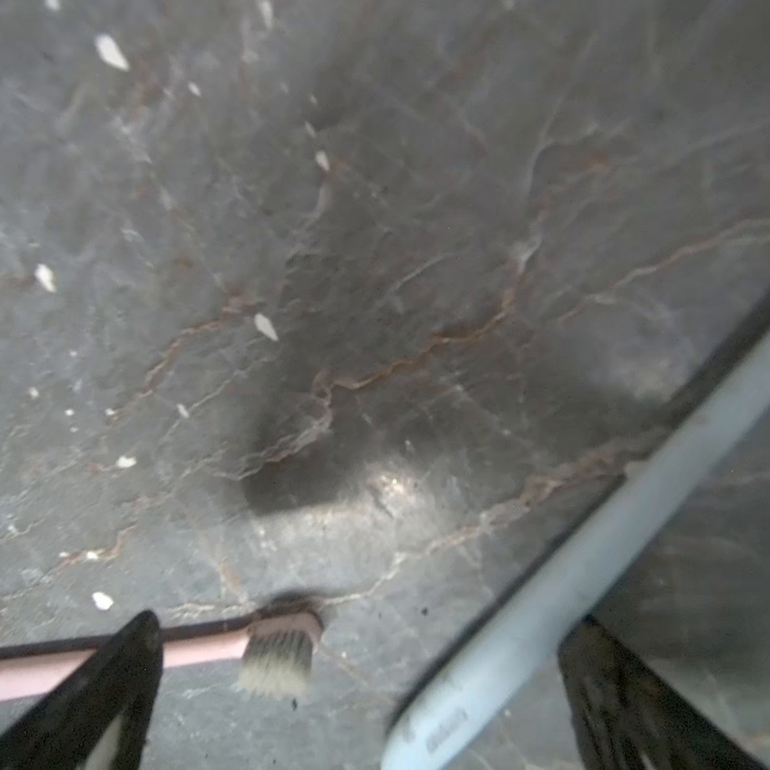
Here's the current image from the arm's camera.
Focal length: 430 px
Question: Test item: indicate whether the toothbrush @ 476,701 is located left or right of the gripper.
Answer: Right

